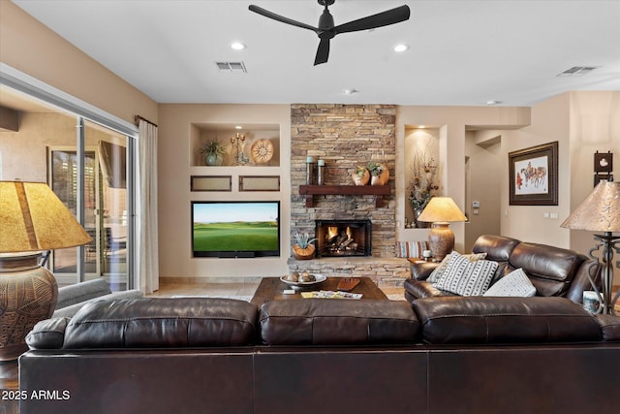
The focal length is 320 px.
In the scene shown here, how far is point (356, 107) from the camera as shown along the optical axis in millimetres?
5059

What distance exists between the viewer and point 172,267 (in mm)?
5055

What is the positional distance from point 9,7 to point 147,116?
226 cm

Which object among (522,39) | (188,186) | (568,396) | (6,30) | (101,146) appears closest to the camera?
(568,396)

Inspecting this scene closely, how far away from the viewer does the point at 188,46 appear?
313 cm

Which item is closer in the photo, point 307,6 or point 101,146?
point 307,6

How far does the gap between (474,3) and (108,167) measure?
4.18 metres

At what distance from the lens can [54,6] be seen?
251 cm

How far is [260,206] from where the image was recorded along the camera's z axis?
5.07m

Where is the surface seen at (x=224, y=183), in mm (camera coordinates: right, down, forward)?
(-1356, -368, 5062)

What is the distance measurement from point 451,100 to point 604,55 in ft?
5.79

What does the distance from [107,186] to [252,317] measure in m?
3.61

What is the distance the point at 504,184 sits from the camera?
582cm

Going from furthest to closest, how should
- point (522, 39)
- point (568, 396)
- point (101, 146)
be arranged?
point (101, 146)
point (522, 39)
point (568, 396)

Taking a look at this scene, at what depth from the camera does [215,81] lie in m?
4.08

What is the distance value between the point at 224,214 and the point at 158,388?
13.6 ft

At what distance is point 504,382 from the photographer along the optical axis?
1.08 meters

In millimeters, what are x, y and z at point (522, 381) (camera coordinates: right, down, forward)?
(722, 592, 1086)

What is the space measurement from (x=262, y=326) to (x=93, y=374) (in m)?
0.56

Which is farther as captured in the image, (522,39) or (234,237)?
(234,237)

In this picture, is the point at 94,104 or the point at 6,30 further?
the point at 94,104

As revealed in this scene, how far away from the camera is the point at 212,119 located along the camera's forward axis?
5.04 m

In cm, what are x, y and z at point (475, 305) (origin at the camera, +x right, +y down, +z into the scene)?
(62, 37, 120)
